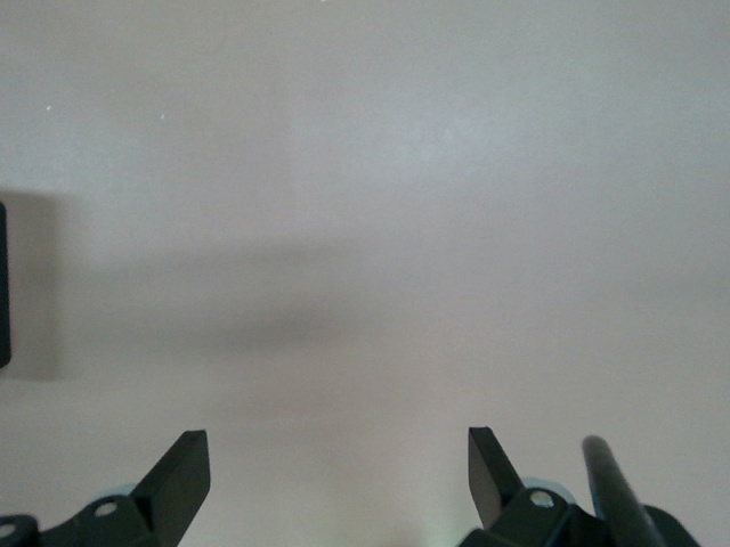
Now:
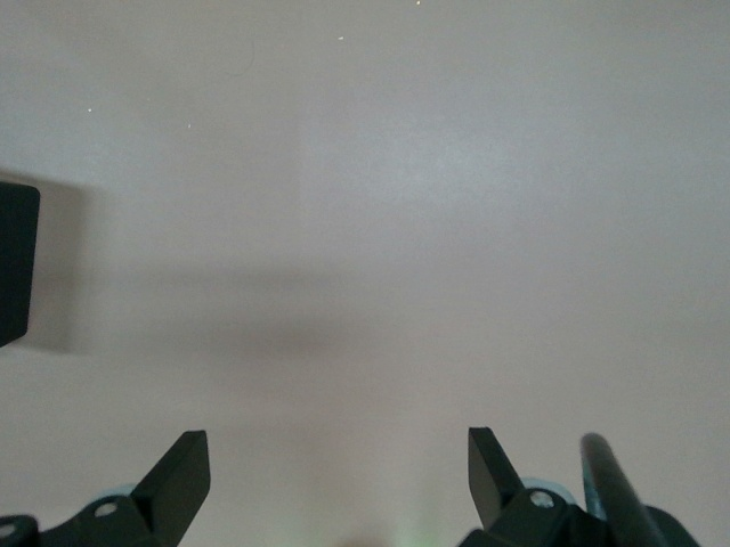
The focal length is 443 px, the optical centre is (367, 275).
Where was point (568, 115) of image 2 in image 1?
[592, 67]
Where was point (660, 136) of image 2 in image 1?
[701, 81]
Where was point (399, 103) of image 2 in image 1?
[397, 69]
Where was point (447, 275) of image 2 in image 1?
[465, 260]
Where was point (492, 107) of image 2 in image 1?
[503, 65]
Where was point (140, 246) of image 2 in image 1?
[123, 256]
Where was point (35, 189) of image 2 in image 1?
[2, 204]
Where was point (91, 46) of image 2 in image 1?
[39, 32]
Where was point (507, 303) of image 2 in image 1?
[533, 286]
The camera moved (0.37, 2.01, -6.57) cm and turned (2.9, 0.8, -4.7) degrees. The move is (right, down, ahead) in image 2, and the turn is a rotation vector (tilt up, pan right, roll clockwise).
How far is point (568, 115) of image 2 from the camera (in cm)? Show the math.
Match in image 1: (592, 67)
Lens distortion: small
Corrected for the turn = (592, 67) rotated by (-2.9, -0.8, 4.7) degrees = (595, 113)
Disparity in x = 595 - 568 = 27 px
Pixels from centre = 595 - 367 = 228 px
Depth = (focal length * move right - pixels from centre * move ahead) / disparity = (443 * 0.37 - 228 * (-6.57)) / 27 = (163.91 - (-1497.96)) / 27 = 1661.87 / 27 = 61.6 cm
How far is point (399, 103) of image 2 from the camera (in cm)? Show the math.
Match in image 1: (397, 69)
Lens distortion: small
Corrected for the turn = (397, 69) rotated by (-2.9, -0.8, 4.7) degrees = (406, 99)
Disparity in x = 406 - 399 = 7 px, too small to triangulate
Depth: about 61.2 cm
